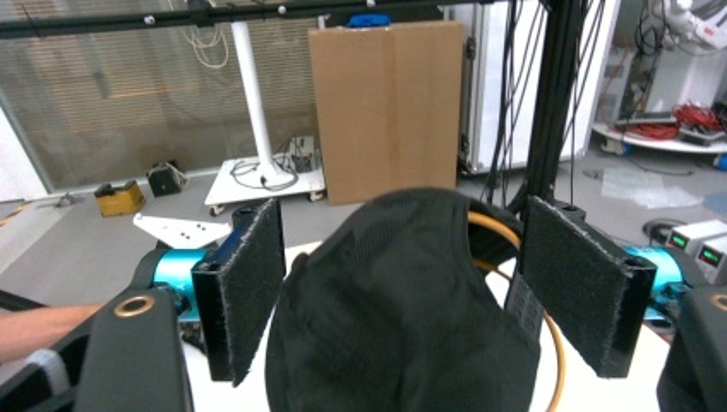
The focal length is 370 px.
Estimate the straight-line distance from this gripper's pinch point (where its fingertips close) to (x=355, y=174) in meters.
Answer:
1.930

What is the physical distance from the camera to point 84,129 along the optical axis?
2.372 m

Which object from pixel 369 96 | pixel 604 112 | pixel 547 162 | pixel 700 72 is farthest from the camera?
pixel 604 112

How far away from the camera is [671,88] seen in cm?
227.7

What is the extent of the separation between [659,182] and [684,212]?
32.5 cm

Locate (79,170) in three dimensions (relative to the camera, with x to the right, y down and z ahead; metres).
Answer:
(-1.902, -0.230, 2.475)

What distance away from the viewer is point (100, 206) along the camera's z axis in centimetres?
214.5

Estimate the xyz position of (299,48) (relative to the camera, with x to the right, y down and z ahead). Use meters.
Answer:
(-0.397, -0.961, 2.287)

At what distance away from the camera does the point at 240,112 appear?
250.3cm

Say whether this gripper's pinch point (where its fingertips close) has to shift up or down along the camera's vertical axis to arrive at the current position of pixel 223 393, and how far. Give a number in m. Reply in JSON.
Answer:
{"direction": "down", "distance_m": 0.194}

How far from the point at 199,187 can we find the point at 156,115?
0.554 meters

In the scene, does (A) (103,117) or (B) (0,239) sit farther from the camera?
(A) (103,117)

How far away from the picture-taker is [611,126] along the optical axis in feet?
7.998

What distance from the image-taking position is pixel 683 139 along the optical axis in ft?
7.112

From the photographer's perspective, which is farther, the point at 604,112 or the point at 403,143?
the point at 604,112

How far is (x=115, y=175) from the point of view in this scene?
2.533m

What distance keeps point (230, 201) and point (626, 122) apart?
2490 mm

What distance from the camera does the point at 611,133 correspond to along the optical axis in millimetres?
2386

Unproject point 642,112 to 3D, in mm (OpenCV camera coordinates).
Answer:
(1796, -598, 2384)

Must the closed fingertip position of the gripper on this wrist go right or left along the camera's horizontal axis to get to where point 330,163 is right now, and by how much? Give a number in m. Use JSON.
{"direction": "left", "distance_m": 0.188}

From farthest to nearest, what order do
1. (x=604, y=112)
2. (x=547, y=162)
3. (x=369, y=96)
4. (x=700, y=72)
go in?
(x=604, y=112) → (x=700, y=72) → (x=369, y=96) → (x=547, y=162)

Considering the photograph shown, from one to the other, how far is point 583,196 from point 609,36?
2.882 feet

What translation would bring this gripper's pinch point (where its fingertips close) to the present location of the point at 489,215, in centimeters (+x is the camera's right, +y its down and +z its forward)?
(5.8, -0.1, 8.7)

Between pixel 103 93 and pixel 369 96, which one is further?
pixel 103 93

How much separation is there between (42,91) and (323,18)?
1.792 metres

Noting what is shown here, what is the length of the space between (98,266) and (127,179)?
1.028 meters

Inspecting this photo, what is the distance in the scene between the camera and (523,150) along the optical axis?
2009 mm
